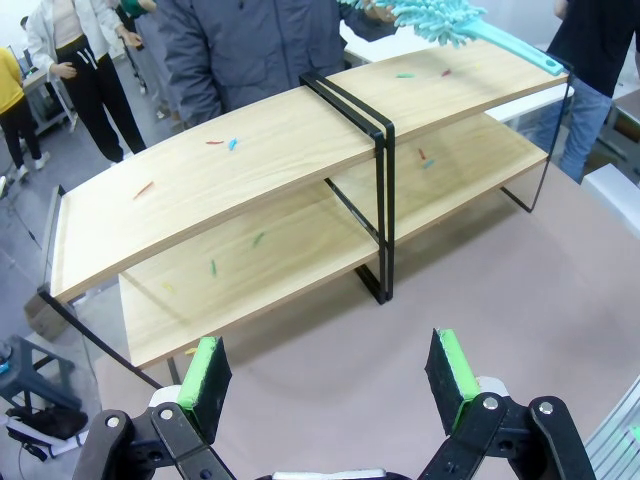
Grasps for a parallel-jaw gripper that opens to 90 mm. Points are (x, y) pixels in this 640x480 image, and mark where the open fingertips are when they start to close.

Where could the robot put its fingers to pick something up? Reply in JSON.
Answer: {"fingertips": [[320, 110], [360, 96]]}

